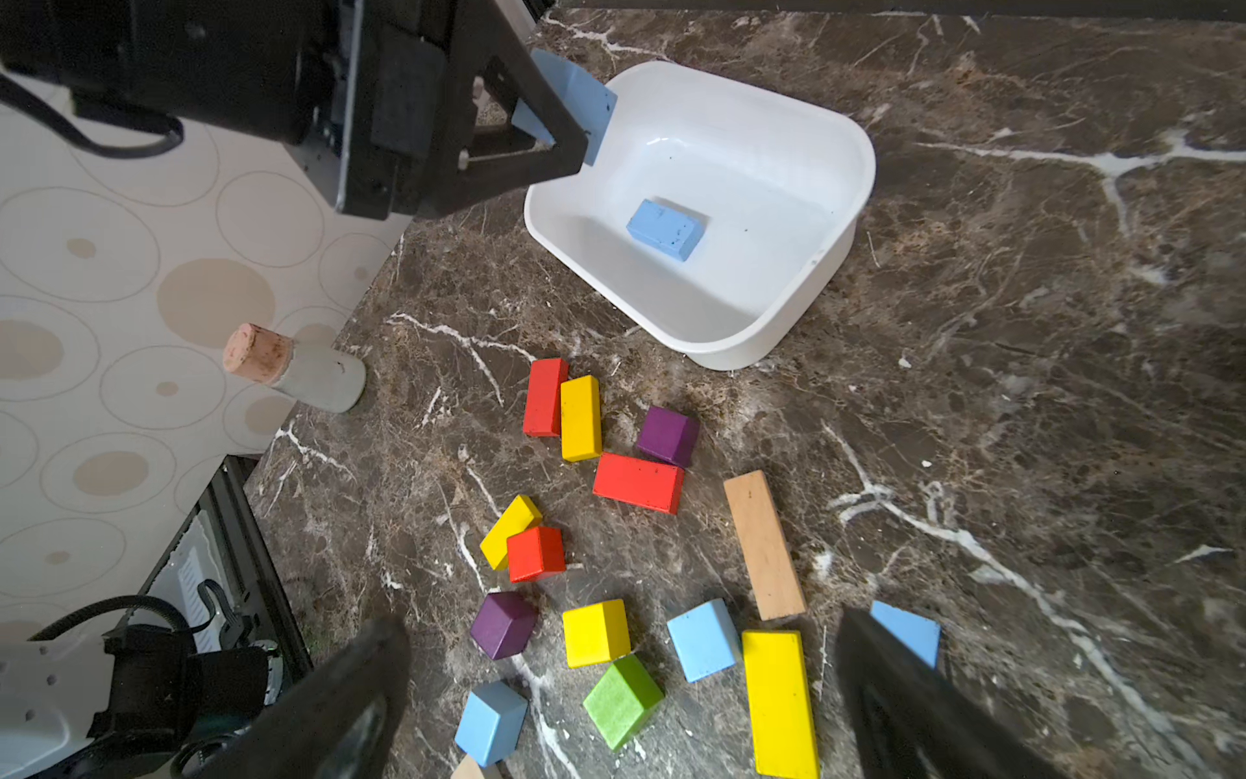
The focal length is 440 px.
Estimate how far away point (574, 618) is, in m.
0.275
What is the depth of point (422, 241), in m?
0.540
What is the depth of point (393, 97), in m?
0.110
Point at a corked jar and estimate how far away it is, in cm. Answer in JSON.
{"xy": [297, 367], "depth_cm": 44.3}
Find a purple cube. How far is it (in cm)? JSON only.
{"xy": [667, 435], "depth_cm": 28.6}
